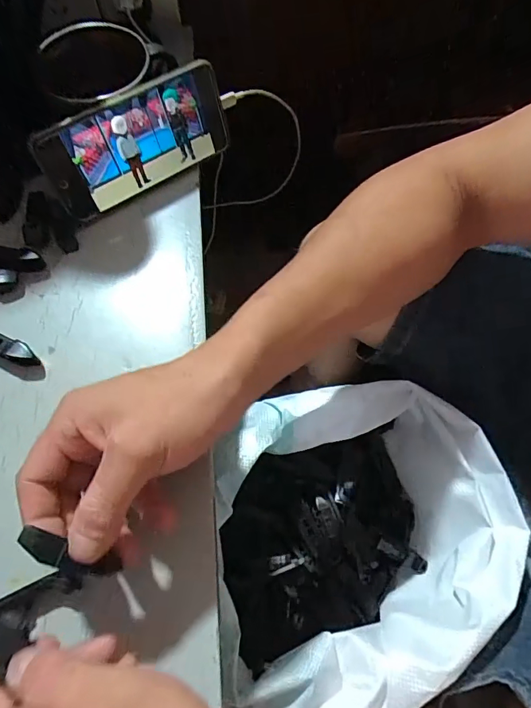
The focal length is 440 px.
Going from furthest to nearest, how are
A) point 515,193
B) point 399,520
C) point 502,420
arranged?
1. point 399,520
2. point 502,420
3. point 515,193

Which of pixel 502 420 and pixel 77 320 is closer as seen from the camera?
pixel 77 320

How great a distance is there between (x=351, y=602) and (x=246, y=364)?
327 mm

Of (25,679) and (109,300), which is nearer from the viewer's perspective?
(25,679)

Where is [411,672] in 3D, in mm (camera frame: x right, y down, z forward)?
(113, 246, 343)

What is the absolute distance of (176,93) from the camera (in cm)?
36.4

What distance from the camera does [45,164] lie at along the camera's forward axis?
0.342 metres

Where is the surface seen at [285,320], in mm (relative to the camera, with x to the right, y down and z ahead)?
(12, -21, 272)

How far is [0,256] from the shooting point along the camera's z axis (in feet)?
1.177

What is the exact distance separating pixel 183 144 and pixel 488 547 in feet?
1.516

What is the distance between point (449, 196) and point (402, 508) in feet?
1.123

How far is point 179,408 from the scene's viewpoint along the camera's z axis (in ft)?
0.742

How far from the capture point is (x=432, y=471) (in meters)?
0.478

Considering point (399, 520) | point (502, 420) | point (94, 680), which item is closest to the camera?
point (94, 680)

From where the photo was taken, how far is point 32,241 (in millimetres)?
369

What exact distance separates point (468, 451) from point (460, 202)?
251 mm

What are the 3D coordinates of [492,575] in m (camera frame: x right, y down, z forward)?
(0.204, 0.198, 0.398)

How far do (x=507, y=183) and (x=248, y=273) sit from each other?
65.7cm

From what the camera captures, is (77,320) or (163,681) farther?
(77,320)

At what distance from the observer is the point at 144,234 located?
38.6 centimetres

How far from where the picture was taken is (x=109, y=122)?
0.347 meters

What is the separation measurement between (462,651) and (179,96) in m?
0.499

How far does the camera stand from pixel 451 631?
1.186 feet
